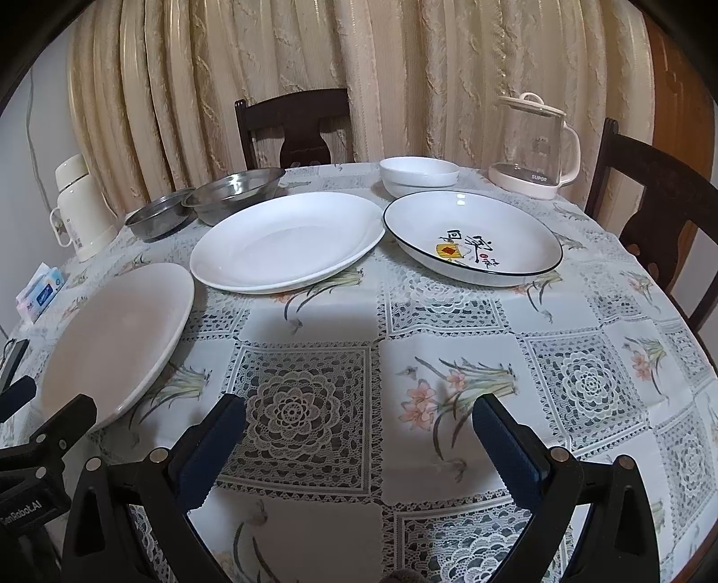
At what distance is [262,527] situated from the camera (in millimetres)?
97

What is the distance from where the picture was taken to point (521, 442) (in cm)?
6.8

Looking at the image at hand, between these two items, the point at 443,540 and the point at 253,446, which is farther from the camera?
the point at 253,446

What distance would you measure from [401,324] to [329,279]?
0.079m

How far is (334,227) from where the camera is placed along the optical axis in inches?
11.89

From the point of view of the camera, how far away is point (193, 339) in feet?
0.614

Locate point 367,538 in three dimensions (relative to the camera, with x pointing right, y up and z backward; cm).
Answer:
(0.3, -10.0, -9.4)

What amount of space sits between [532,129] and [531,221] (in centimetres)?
27.9

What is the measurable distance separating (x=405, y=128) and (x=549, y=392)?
2.174 feet

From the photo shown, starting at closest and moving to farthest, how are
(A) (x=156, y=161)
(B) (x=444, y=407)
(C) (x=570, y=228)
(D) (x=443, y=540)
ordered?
(D) (x=443, y=540) → (B) (x=444, y=407) → (C) (x=570, y=228) → (A) (x=156, y=161)

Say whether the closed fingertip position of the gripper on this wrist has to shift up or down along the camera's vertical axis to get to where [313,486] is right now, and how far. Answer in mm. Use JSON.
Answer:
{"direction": "down", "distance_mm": 46}

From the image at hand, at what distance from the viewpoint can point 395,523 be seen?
99 millimetres

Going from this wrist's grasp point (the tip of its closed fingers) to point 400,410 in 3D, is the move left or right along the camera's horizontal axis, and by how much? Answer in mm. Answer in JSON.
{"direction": "right", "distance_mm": 20}

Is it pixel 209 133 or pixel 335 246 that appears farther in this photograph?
pixel 209 133

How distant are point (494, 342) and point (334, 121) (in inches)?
30.66

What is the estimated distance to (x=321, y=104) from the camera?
595 millimetres

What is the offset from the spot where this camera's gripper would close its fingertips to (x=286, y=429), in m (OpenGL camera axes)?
(-0.041, -0.025, -0.008)

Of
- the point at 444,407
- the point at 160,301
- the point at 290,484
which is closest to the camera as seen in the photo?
the point at 290,484

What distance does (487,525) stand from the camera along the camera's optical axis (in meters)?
0.091

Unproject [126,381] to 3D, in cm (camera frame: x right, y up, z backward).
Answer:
(-18.5, -5.2, -15.6)

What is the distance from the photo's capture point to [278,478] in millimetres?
117

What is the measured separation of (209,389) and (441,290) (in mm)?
185

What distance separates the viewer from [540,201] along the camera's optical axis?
0.378 meters

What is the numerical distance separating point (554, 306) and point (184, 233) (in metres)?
0.479

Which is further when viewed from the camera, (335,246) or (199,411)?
(335,246)

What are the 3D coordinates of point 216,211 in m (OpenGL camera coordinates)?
(-0.186, 0.135, -0.306)

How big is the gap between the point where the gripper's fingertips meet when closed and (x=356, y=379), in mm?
31
